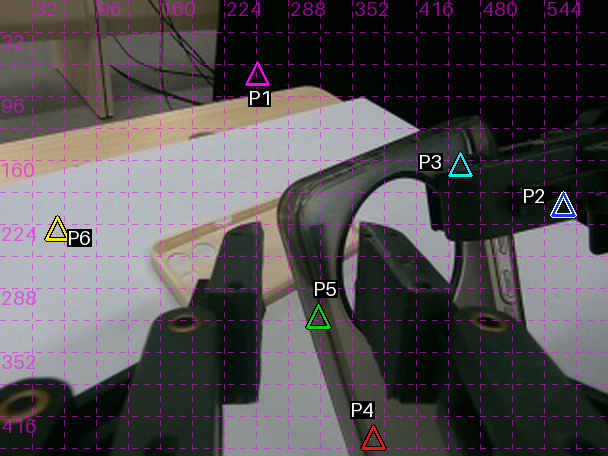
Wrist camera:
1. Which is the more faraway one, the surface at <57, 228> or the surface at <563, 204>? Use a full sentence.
Measured from the camera, the farther of the surface at <57, 228> and the surface at <563, 204> is the surface at <57, 228>.
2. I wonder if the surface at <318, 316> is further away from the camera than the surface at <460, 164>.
no
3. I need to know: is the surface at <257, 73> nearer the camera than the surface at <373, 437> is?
no
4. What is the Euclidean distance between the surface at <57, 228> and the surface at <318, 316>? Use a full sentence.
The distance from the surface at <57, 228> to the surface at <318, 316> is 26.5cm.
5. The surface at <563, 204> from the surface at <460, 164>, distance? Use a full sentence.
A straight line from the surface at <563, 204> to the surface at <460, 164> would be 3.1cm long.
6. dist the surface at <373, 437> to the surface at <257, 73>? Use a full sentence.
As the crow flies, the surface at <373, 437> to the surface at <257, 73> is 151.7cm.
